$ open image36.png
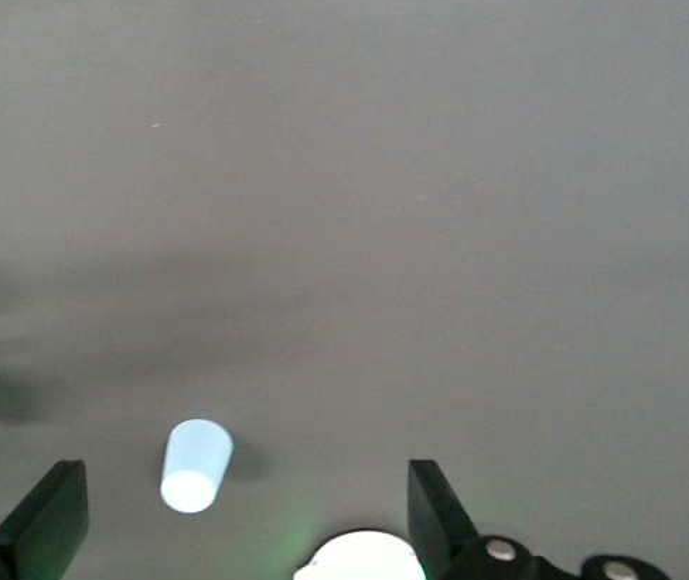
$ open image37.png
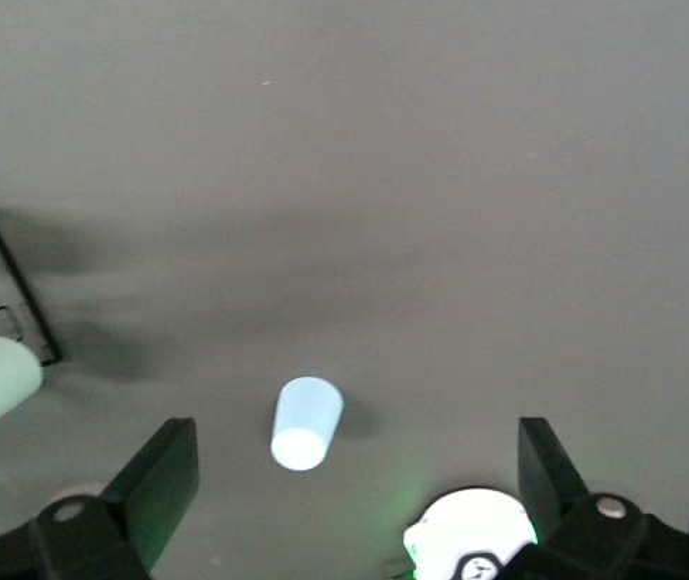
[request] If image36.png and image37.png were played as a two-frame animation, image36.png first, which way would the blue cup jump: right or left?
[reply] right
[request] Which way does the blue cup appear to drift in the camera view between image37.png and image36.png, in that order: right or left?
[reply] left
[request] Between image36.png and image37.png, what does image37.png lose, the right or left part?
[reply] right
